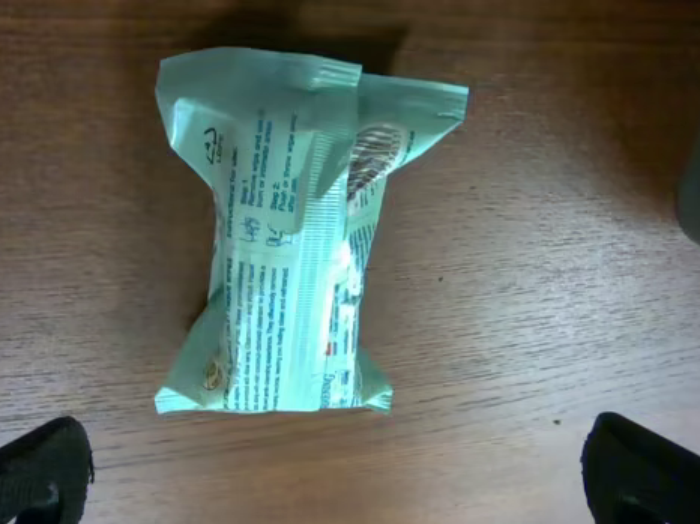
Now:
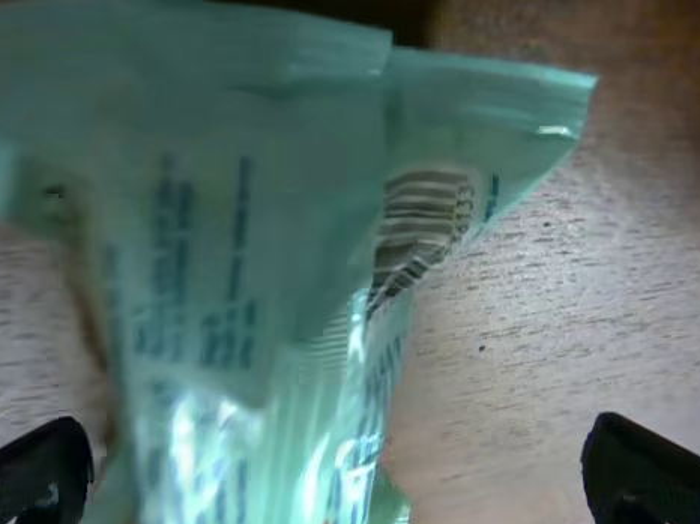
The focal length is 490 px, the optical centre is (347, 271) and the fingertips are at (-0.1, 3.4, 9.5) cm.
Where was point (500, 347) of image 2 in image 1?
[454, 280]
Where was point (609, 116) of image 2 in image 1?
[500, 119]
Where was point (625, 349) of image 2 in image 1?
[550, 292]
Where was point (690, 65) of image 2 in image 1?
[544, 89]
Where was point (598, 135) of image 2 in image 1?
[496, 131]
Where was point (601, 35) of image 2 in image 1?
[487, 72]
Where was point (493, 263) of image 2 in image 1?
[442, 213]
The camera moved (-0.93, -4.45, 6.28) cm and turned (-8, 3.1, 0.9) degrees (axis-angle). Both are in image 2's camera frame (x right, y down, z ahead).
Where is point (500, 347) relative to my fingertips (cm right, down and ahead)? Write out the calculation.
In image 1: (454, 280)
Lens distortion: small
With the camera's turn undone = (454, 280) rotated by (8, -3.1, -0.9) degrees = (427, 210)
Disparity in y = 210 − 347 = -137 px
Pixels from centre = 210 − 271 = -61 px
Depth = (focal length × move down − pixels from centre × move ahead) ÷ disparity = (490 × (-4.45) − (-61) × 6.28) ÷ (-137) = (-2180.5 − (-383.08)) ÷ (-137) = -1797.42 ÷ (-137) = 13.1 cm
Right of the camera = (x − centre x) × depth ÷ focal length = (500 − 347) × 13.1 ÷ 490 = 4.1 cm
Down from the camera = (y − centre y) × depth ÷ focal length = (347 − 271) × 13.1 ÷ 490 = 2.0 cm
From the fingertips = (right, down, depth) − fingertips = (4.1, 2.0, 13.1) − (-0.1, 3.4, 9.5) = (4.2, -1.4, 3.6) cm
Would the fingertips close on that exact spot? no
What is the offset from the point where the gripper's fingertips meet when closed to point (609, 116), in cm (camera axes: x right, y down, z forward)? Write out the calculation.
In image 1: (500, 119)
Lens distortion: small
With the camera's turn undone = (500, 119) rotated by (8, -3.1, -0.9) degrees = (476, 41)
Disparity in x = 476 − 609 = -133 px
Pixels from centre = 476 − 347 = 129 px
Depth = (focal length × move right − pixels from centre × move ahead) ÷ disparity = (490 × (-0.93) − 129 × 6.28) ÷ (-133) = (-455.7 − 810.12) ÷ (-133) = -1265.82 ÷ (-133) = 9.5 cm
Right of the camera = (x − centre x) × depth ÷ focal length = (609 − 347) × 9.5 ÷ 490 = 5.1 cm
Down from the camera = (y − centre y) × depth ÷ focal length = (116 − 271) × 9.5 ÷ 490 = -3.0 cm
From the fingertips = (right, down, depth) − fingertips = (5.1, -3.0, 9.5) − (-0.1, 3.4, 9.5) = (5.2, -6.4, 0.0) cm
Would the fingertips close on that exact spot? no
